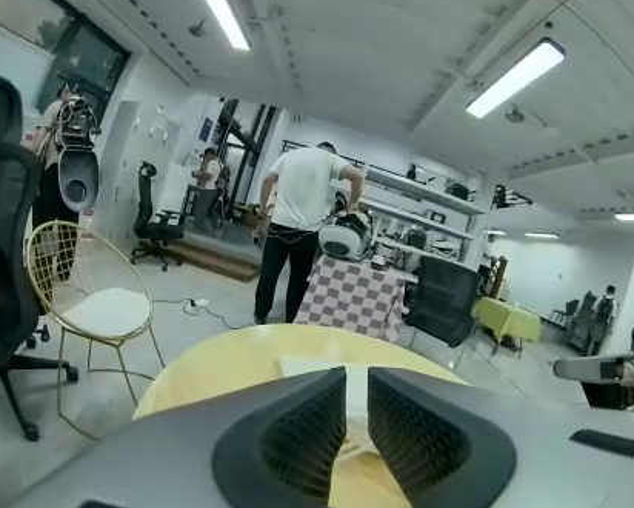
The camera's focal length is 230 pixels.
Check: the person located at 300,223 nearer than 10 ft to camera?
Answer: yes
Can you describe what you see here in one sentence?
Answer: A wide view of a white-walled workspace with people standing around, office chairs, shelves and cloth-covered tables, seen past the gripper's dark jaws over a round, pale yellow table.
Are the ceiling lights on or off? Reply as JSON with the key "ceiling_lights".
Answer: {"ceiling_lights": "on"}
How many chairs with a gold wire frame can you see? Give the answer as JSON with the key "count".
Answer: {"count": 1}
How far away from the viewer does the point at 186,176 sit?
Answer: 12.7 ft
Would you say the point at 293,108 is behind the point at 246,330, depth-wise, from the camera's view?
Answer: yes
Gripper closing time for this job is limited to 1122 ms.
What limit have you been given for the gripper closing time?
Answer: 1122 ms
